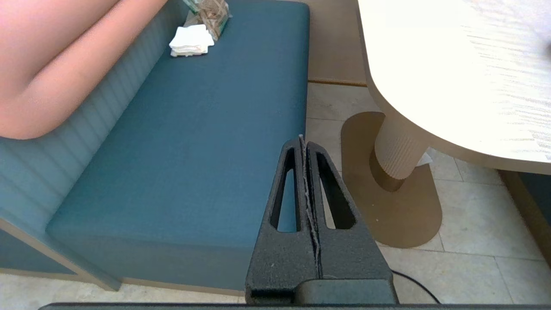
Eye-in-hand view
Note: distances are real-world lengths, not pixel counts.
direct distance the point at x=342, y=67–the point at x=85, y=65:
47.8 in
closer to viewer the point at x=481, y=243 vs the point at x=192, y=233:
the point at x=192, y=233
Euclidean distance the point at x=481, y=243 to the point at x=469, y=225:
2.8 in
